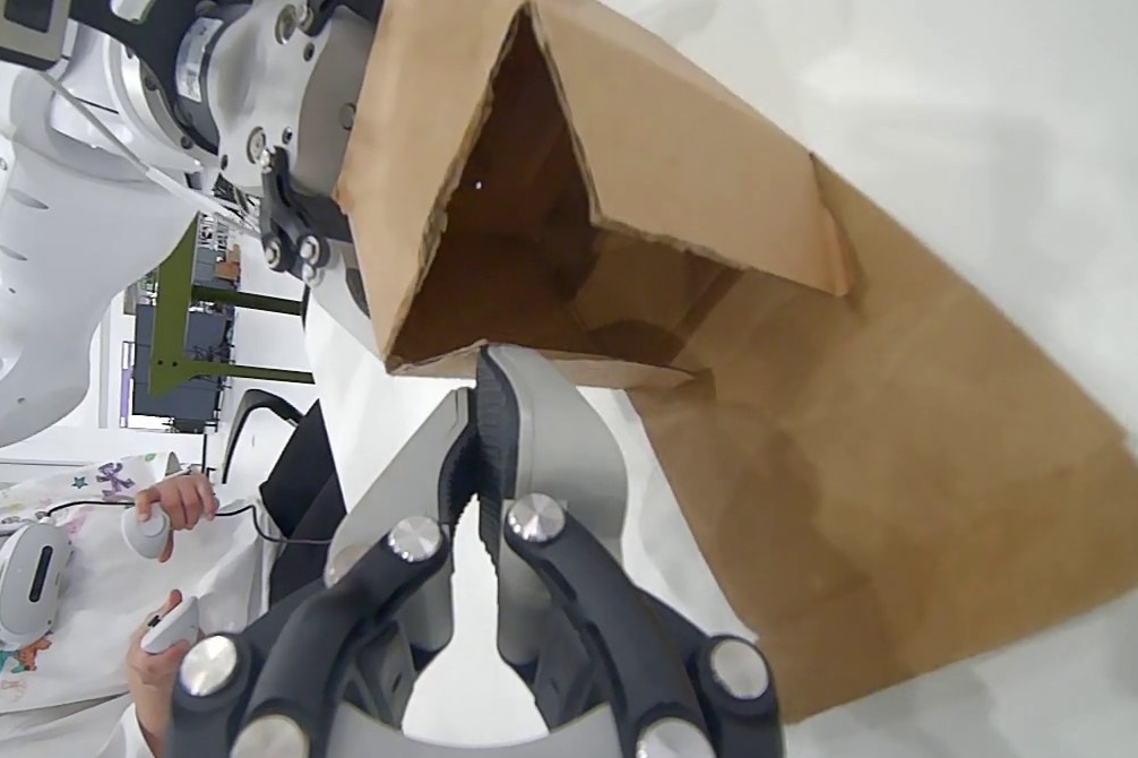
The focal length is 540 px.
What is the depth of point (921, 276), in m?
0.103
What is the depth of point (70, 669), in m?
0.650
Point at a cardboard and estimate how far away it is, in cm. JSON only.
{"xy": [896, 488], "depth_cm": 10.4}
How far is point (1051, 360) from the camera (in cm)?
8.5
